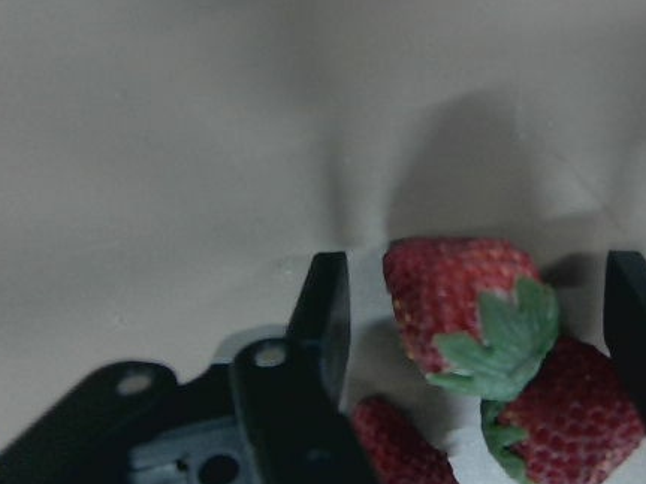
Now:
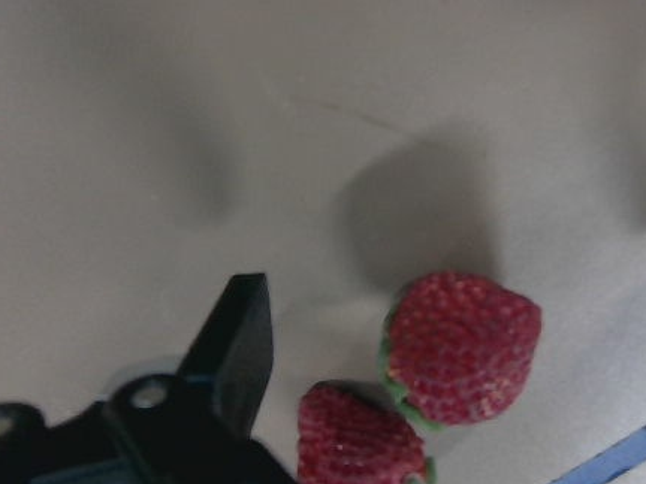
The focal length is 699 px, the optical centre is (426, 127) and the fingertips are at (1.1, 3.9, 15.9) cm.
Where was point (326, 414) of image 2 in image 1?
[379, 426]
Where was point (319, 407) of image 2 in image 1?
[373, 418]
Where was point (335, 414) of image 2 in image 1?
[386, 429]
